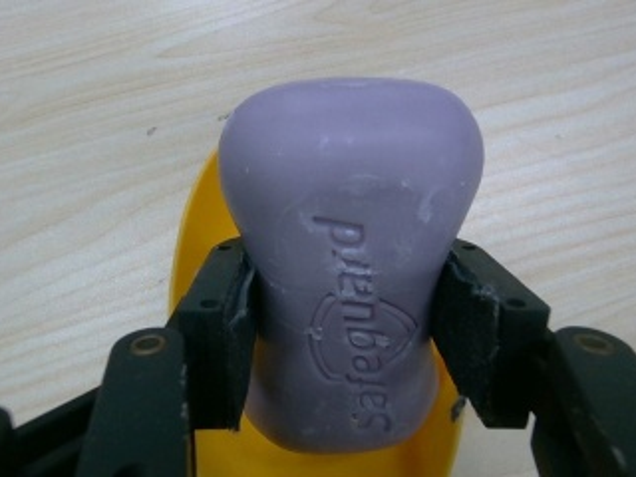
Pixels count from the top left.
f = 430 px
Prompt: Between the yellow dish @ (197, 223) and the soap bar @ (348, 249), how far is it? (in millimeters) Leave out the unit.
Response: 43

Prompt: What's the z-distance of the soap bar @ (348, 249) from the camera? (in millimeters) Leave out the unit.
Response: 76

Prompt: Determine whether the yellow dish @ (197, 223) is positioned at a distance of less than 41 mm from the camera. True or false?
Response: false

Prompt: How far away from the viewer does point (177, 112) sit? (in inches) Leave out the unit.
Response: 7.1

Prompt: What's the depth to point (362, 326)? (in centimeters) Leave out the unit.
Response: 8.1

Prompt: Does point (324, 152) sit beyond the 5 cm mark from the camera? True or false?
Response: true

